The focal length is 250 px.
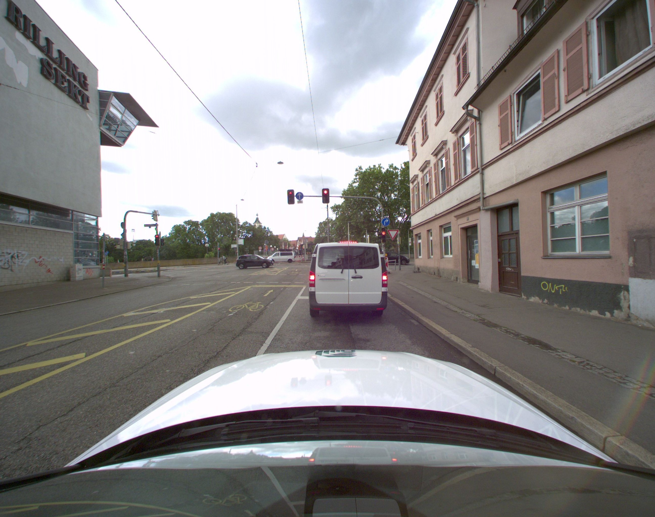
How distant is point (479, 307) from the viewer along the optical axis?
668 centimetres

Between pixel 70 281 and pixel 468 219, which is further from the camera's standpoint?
pixel 70 281

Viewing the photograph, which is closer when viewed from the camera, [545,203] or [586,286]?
[586,286]

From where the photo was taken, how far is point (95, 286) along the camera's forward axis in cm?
1361

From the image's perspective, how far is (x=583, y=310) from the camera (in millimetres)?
5769

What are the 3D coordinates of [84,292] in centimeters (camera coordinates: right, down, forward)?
(-1193, 170, 1180)

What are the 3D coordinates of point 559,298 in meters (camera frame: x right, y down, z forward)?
(5.88, 1.05, 6.34)

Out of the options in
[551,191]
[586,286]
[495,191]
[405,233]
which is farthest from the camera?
[405,233]

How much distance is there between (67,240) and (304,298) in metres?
18.7

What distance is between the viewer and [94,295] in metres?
11.2

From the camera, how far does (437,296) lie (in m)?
8.53

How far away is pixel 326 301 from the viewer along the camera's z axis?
5.56 metres

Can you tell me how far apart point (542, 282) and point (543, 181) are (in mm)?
2778

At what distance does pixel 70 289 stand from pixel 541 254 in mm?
20430

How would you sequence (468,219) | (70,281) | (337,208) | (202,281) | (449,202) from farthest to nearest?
1. (337,208)
2. (70,281)
3. (202,281)
4. (449,202)
5. (468,219)

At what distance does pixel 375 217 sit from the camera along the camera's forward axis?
41.0m

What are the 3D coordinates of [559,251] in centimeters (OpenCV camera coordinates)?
(603, -15, 650)

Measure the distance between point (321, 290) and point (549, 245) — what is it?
21.3 ft

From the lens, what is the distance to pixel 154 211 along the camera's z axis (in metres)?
27.3

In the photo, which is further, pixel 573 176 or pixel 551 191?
pixel 551 191

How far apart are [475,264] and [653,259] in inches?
245

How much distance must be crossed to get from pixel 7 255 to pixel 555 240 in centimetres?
2379

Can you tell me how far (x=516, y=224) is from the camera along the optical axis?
8.13 metres
